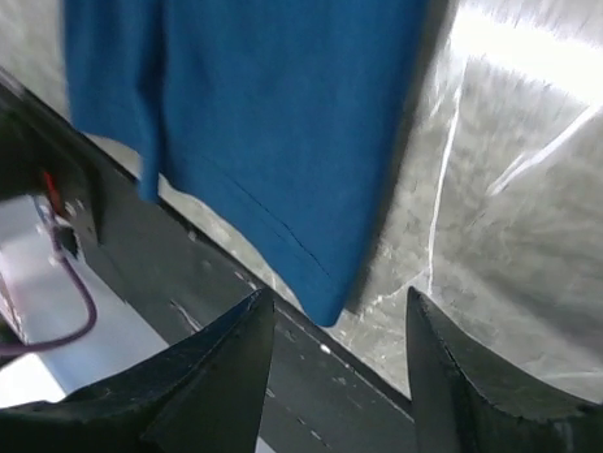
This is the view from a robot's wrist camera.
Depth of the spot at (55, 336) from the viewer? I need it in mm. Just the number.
713
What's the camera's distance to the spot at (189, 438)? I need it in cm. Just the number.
7.8
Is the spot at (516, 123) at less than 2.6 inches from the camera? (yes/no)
No.
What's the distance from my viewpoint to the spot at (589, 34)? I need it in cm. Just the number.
10.8
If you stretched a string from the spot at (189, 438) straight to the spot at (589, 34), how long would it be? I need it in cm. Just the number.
11.5
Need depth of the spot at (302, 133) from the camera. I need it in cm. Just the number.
18.7
